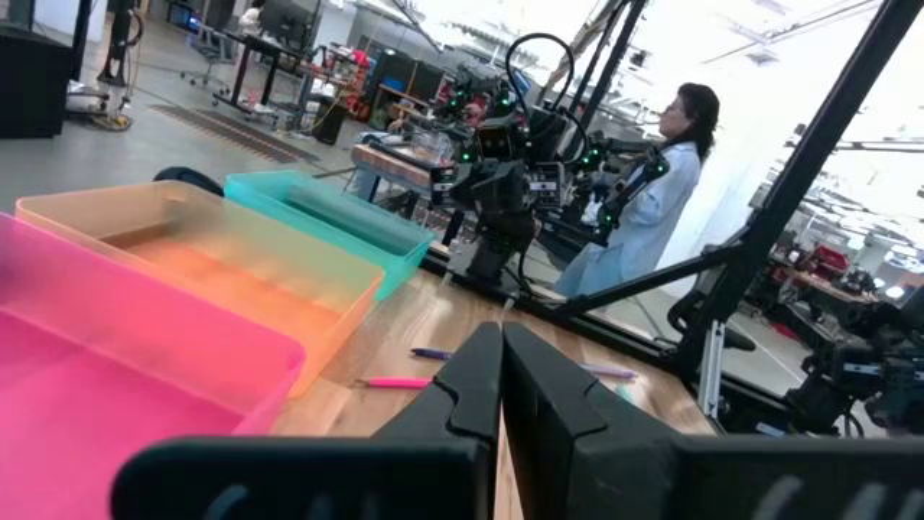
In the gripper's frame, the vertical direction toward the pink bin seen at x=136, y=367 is down.
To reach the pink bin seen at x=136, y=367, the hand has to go left.
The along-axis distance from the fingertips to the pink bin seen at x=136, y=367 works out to 188mm.
